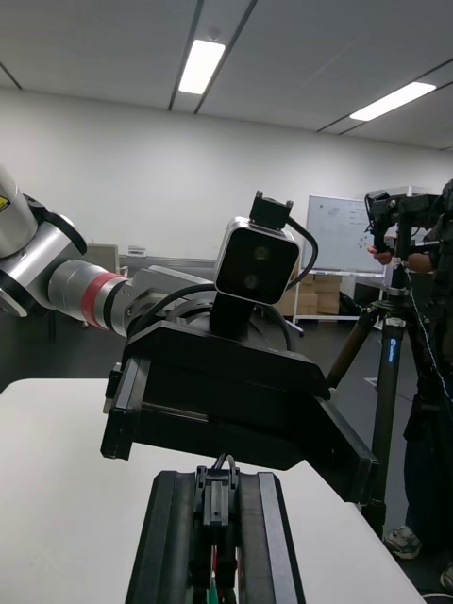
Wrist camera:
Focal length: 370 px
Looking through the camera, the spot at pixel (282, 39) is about 120.2 inches away.
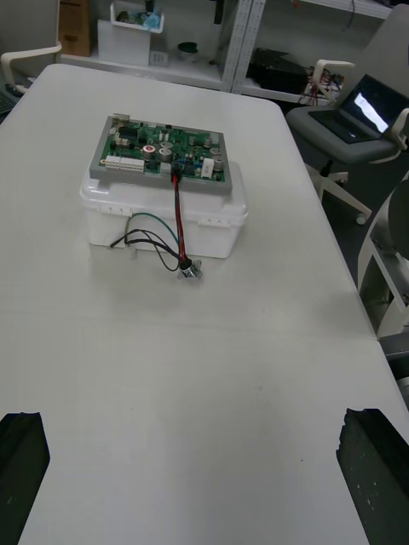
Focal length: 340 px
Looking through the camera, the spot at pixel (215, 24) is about 97.6 inches away.
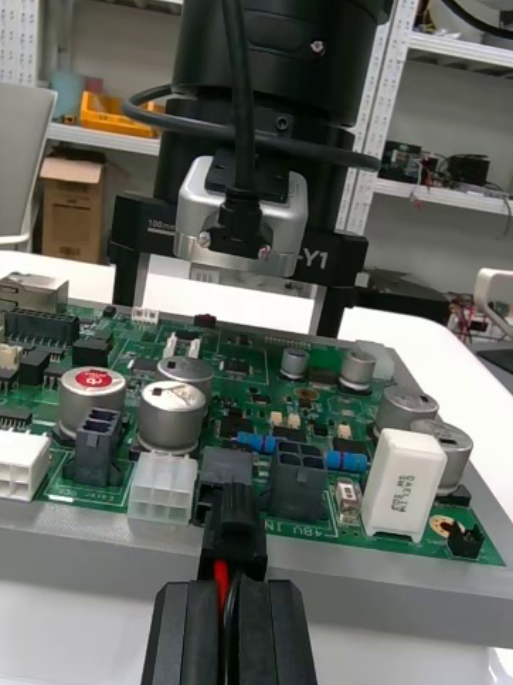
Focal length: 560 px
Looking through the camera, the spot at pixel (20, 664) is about 5.3 inches away.
